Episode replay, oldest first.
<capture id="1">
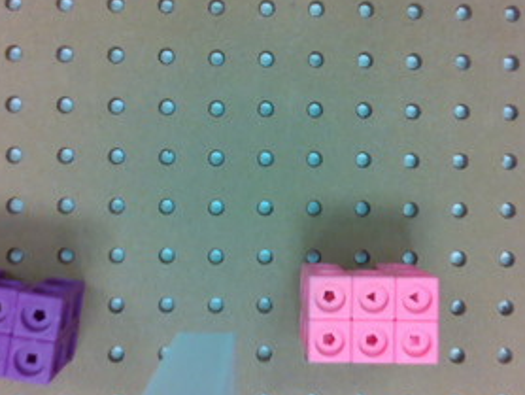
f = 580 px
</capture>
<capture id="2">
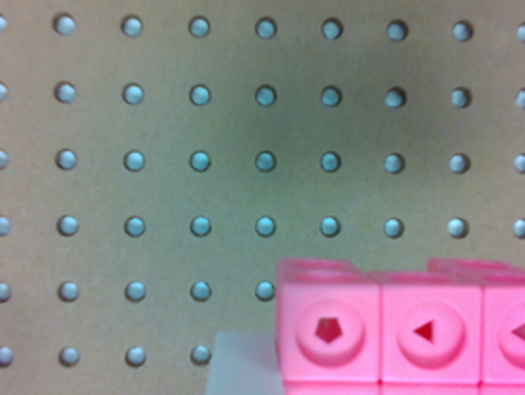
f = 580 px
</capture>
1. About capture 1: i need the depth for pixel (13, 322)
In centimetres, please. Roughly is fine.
25cm
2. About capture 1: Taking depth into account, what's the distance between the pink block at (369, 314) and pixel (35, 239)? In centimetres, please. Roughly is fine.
16cm
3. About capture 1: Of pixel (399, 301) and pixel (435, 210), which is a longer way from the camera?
pixel (435, 210)
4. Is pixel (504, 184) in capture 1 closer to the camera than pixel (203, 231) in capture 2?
no
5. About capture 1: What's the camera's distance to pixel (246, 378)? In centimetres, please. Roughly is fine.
28cm
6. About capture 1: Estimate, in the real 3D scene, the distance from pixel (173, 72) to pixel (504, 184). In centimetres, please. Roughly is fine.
17cm
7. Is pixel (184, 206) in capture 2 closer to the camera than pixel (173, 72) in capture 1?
yes
